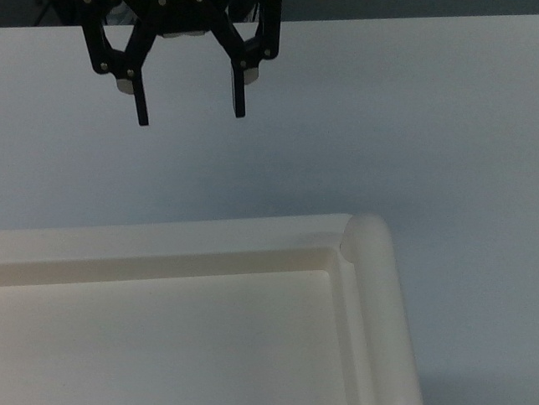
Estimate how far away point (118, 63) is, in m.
0.54
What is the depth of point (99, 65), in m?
0.54
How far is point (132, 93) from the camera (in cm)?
56.1
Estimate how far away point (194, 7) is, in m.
0.52
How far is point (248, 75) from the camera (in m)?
0.56
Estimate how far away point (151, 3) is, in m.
0.51
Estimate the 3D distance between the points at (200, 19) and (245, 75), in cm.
5.6
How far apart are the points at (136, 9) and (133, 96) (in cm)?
6.7
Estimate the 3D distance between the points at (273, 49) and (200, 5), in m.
0.06
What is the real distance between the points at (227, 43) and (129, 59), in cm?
7.2
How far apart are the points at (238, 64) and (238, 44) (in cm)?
1.6
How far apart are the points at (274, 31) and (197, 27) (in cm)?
5.5
